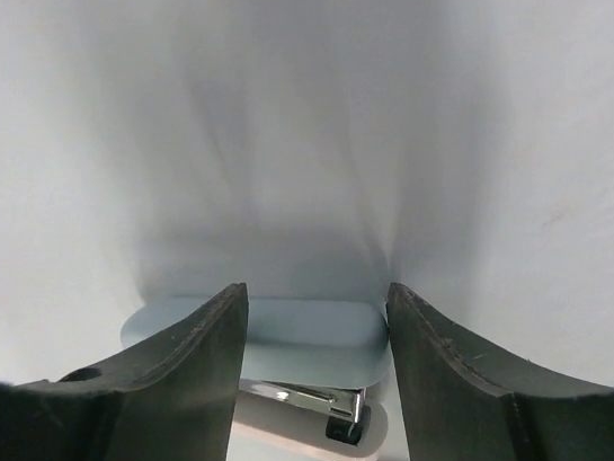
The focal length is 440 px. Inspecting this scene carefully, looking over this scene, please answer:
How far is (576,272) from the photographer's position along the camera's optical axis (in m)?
0.127

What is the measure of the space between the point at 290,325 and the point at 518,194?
0.084 metres

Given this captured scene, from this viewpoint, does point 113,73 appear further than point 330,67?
Yes

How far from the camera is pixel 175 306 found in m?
0.178

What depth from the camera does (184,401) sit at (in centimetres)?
8.1

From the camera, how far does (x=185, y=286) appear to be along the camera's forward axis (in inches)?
7.33

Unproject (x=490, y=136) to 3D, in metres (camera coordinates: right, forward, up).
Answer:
(0.051, 0.121, 0.026)

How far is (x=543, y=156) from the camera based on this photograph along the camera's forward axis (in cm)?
11.8

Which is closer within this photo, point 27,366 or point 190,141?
point 190,141

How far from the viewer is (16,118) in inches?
7.16

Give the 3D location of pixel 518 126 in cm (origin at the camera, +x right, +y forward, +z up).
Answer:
(5.7, 11.8, 2.8)

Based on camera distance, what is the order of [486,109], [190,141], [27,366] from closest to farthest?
[486,109]
[190,141]
[27,366]

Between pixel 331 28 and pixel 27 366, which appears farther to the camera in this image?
pixel 27 366

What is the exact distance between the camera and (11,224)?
21.0cm

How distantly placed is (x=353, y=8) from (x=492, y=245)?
0.080 meters

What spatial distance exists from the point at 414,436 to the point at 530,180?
7.6 cm

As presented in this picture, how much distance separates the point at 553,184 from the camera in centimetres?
12.0

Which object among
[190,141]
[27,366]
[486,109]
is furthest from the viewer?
[27,366]

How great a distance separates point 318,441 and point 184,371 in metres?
0.100

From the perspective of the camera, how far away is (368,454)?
0.159 metres

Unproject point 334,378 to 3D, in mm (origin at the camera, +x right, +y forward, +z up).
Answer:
(9, 145, -49)

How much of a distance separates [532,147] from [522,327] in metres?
0.059

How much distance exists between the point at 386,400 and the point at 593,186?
0.356ft
